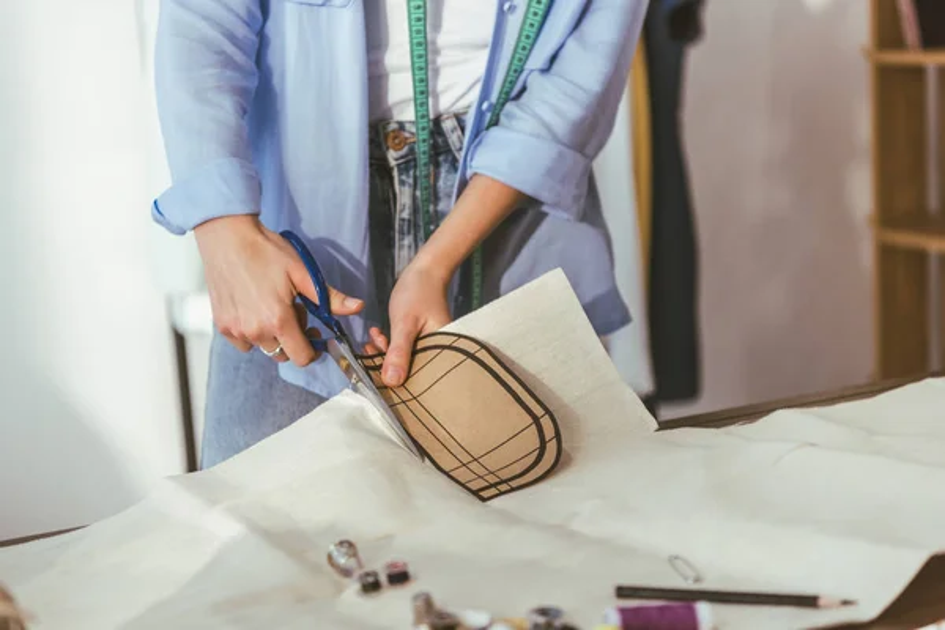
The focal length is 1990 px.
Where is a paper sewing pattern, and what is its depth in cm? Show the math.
Location: (473, 416)
Opposite edges: (375, 355), (545, 476)
Size in pixels = √((545 − 375)² + (476 − 355)²) = 209 px
True size ≈ 17.7 cm
Depth = focal length × true size ÷ size in pixels = 1990 × 17.7 ÷ 209 = 168.5 cm
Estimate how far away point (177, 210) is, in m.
1.864
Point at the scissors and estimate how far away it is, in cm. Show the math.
Location: (344, 345)
Opposite edges: (281, 232), (421, 460)
Size in pixels = √((421 − 281)² + (460 − 232)²) = 268 px
True size ≈ 22.9 cm
Depth = focal length × true size ÷ size in pixels = 1990 × 22.9 ÷ 268 = 170.0 cm
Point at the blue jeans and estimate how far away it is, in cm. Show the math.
Location: (392, 248)
Opposite edges: (203, 465), (462, 115)
Size in pixels = √((462 − 203)² + (465 − 115)²) = 435 px
True size ≈ 44.4 cm
Depth = focal length × true size ÷ size in pixels = 1990 × 44.4 ÷ 435 = 203.1 cm
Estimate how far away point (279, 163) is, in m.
1.996
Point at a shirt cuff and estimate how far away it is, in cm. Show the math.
Location: (534, 169)
Opposite edges: (474, 142), (586, 194)
Size in pixels = √((586 − 474)² + (194 − 142)²) = 123 px
True size ≈ 12.0 cm
Depth = focal length × true size ÷ size in pixels = 1990 × 12.0 ÷ 123 = 194.1 cm
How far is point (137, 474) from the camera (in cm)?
245.4
